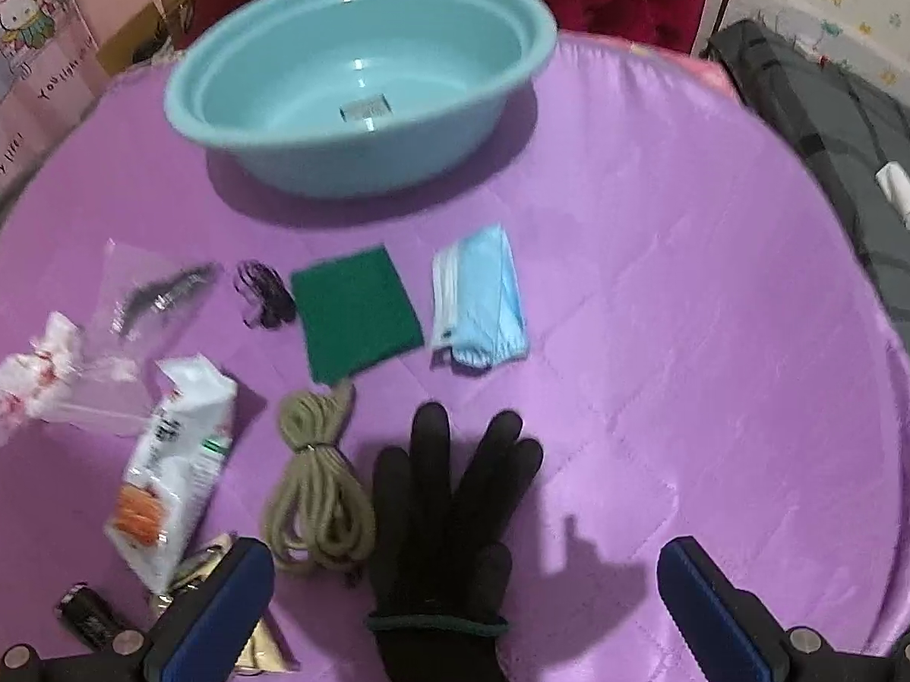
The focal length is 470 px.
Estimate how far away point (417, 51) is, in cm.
32.6
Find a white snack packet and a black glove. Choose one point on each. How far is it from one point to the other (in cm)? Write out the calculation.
White snack packet: at (175, 473), depth ≈ 21.3 cm
Black glove: at (443, 531), depth ≈ 20.1 cm
Offset across the image ≈ 14.7 cm
Depth offset = 21.3 − 20.1 = 1.2 cm
Straight-line distance = √(offset across the image² + depth offset²) = √(14.7² + 1.2²) = 14.7 cm
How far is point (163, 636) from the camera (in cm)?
6.5
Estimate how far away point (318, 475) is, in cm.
21.6
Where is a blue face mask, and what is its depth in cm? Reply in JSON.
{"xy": [483, 298], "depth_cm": 22.9}
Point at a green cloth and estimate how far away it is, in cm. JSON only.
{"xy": [357, 312], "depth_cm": 25.3}
